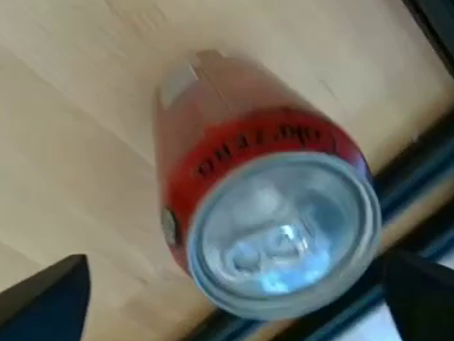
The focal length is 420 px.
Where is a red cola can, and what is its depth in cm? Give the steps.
Position in the image: (270, 212)
Endpoints: (178, 262), (323, 116)
Apparent size = sqrt((323 - 178)**2 + (262 - 116)**2) = 206 px
Physical size ~ 5.5 cm
Depth = focal length * physical size / apparent size = 420 * 5.5 / 206 = 11.2 cm
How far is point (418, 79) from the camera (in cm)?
22.7
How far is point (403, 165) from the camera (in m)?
0.246
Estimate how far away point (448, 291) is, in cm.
8.4
